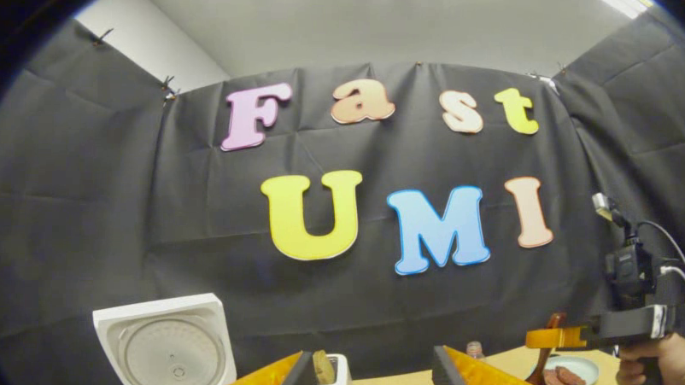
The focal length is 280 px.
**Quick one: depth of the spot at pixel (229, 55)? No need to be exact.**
2278 mm

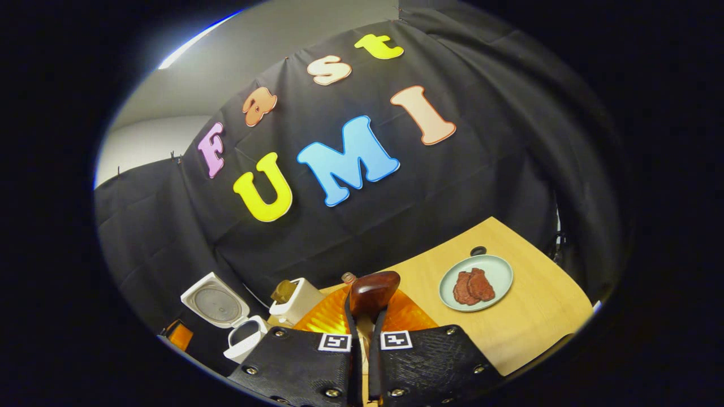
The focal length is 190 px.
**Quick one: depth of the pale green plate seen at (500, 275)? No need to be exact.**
331 mm

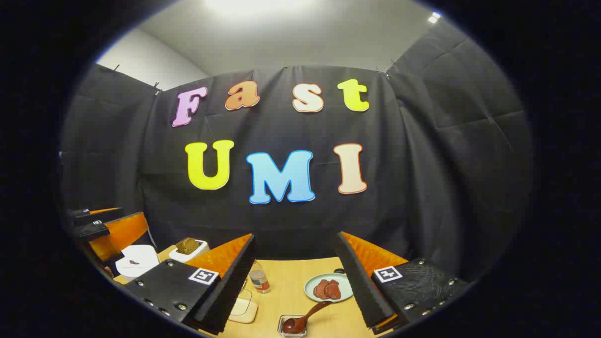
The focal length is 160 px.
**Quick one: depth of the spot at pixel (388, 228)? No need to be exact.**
775 mm

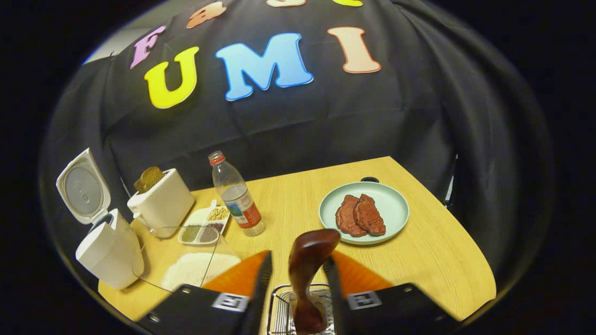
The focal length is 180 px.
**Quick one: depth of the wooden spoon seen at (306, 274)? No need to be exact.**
101 mm

